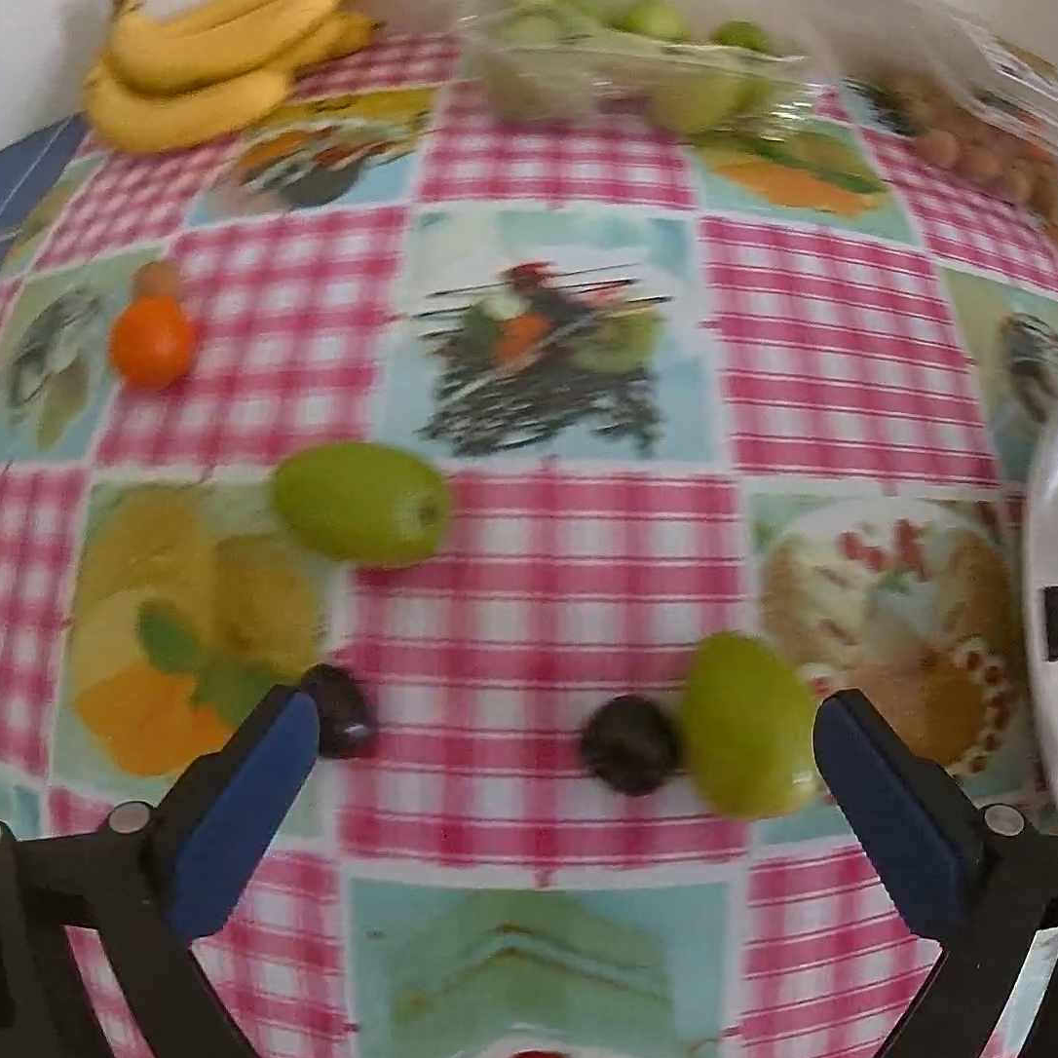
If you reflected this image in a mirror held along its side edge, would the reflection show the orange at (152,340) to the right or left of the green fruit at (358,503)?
right

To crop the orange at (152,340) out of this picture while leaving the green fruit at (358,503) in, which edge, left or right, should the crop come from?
left

